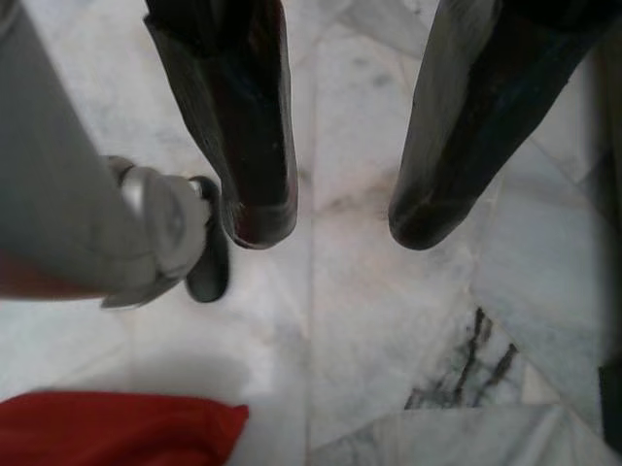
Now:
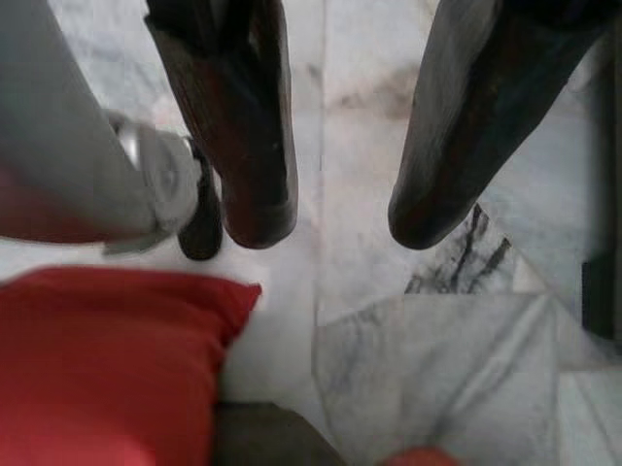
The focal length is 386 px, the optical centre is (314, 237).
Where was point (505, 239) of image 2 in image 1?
[512, 344]
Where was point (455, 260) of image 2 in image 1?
[458, 370]
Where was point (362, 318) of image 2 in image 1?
[359, 439]
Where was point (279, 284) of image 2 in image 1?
[268, 404]
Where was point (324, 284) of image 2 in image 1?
[316, 403]
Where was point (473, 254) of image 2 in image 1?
[478, 363]
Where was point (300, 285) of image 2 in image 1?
[290, 404]
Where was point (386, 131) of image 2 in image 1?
[378, 233]
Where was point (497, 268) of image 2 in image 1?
[504, 377]
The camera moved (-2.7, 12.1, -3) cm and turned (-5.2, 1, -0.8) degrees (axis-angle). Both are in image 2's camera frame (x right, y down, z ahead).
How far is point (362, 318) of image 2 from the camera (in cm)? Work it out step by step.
Match in image 1: (359, 439)
Lens distortion: small
Corrected for the turn = (359, 439) rotated by (5.2, -1, 0.8) degrees = (348, 397)
Shift in y = 397 − 318 = 79 px
Pixels from centre = 397 − 237 = 160 px
Depth = (focal length × move down − pixels from centre × move ahead) / shift = (386 × 12.1 − 160 × (-3)) / 79 = (4670.6 − (-480)) / 79 = 5150.6 / 79 = 65.2 cm
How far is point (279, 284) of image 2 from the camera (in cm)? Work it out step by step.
Match in image 1: (268, 404)
Lens distortion: small
Corrected for the turn = (268, 404) rotated by (5.2, -1, 0.8) degrees = (261, 364)
Shift in y = 364 − 284 = 80 px
Pixels from centre = 364 − 237 = 127 px
Depth = (focal length × move down − pixels from centre × move ahead) / shift = (386 × 12.1 − 127 × (-3)) / 80 = (4670.6 − (-381)) / 80 = 5051.6 / 80 = 63.1 cm
